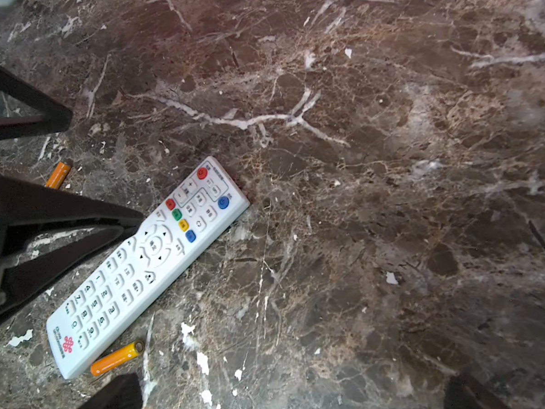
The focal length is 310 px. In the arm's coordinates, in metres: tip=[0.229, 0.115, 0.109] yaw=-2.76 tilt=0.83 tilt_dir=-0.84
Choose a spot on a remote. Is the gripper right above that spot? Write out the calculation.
Remote: pixel (204, 205)
Spot straight below the gripper: (345, 355)
Gap right in the picture ≈ -0.094 m
Gap up in the picture ≈ 0.094 m
Picture right, in the arm's axes = (cos(yaw), sin(yaw)) = (cos(-2.76), sin(-2.76)) = (-0.928, -0.372)
Picture up, in the arm's axes = (-sin(yaw), cos(yaw)) = (0.372, -0.928)
Move = gap right * picture right + gap up * picture up = -0.094 * (-0.928, -0.372) + 0.094 * (0.372, -0.928) = (0.122, -0.052) m
Goal = tip + move = (0.229, 0.115) + (0.122, -0.052) = (0.351, 0.063) m
Length of the move = sqrt(0.122^2 + (-0.052)^2) = 0.133 m
Lined up (within 0.02 m)? 0.133 >= 0.02, so no
